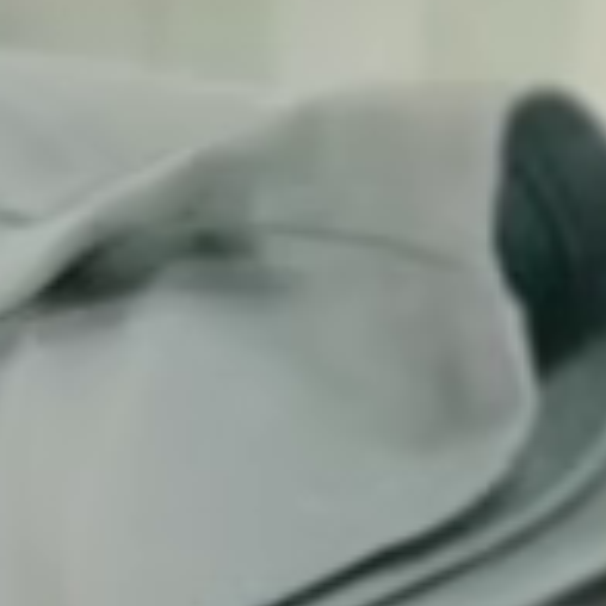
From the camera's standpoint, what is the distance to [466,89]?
38.3 centimetres

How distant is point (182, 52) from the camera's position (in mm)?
405

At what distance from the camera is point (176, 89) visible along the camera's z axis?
40.0cm

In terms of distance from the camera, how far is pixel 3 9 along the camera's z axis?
1.391ft

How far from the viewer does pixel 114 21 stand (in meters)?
0.413

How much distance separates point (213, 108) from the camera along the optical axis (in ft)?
1.303

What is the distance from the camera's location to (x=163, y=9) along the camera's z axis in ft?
1.340

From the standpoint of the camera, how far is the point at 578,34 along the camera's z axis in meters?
0.374

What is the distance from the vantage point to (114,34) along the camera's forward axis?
1.354 feet
